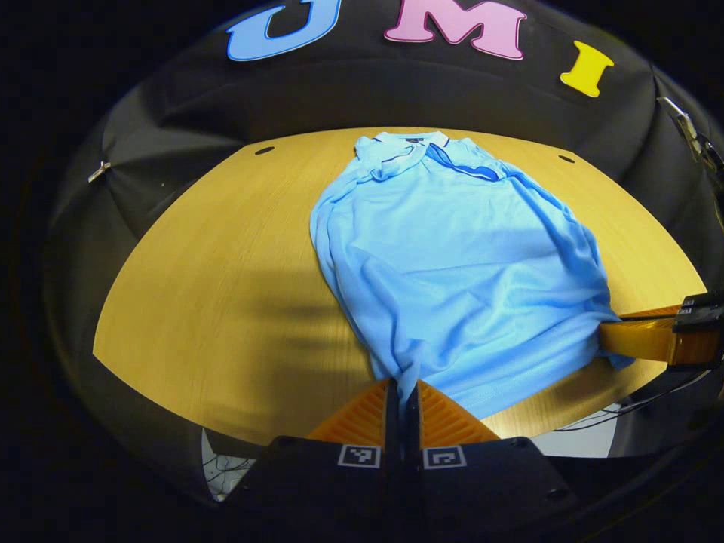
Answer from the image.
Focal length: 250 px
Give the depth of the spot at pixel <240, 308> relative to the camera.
7.8 in.
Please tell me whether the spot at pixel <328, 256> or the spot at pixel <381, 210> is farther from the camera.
The spot at pixel <381, 210>.
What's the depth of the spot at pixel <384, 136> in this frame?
17.8 in.
